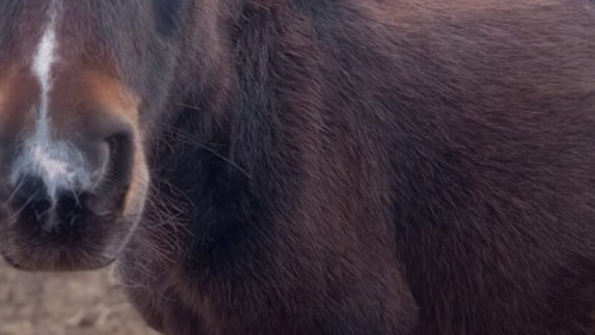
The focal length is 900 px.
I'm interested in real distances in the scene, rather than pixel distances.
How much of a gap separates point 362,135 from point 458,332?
1.89 ft

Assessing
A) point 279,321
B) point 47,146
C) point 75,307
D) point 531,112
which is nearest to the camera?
point 47,146

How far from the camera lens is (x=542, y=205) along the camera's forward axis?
2.47 meters

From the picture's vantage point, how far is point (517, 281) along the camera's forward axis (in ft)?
8.05

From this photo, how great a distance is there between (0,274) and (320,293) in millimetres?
4632

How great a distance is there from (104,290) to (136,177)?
14.7ft

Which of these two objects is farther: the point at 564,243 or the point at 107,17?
the point at 564,243

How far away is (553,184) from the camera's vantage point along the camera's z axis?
2.49 metres

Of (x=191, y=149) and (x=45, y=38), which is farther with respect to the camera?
(x=191, y=149)

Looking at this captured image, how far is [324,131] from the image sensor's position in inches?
90.3

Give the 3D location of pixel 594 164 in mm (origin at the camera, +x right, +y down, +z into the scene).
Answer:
(795, -13, 2525)

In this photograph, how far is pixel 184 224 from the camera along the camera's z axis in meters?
2.15

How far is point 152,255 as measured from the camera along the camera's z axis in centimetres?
211

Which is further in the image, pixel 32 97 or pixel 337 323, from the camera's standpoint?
pixel 337 323

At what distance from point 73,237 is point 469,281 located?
1.20 meters

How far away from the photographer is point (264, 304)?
2130 mm

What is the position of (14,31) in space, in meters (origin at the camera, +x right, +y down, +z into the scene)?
(-0.54, -0.26, 1.66)

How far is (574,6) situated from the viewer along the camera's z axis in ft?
9.09

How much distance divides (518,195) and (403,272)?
1.27 feet

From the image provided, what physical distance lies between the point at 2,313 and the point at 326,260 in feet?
12.8

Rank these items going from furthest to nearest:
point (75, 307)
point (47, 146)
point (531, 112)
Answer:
point (75, 307) → point (531, 112) → point (47, 146)

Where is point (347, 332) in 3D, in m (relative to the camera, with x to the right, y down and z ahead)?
(0.11, 0.38, 2.17)

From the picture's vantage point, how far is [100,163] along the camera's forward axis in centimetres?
154
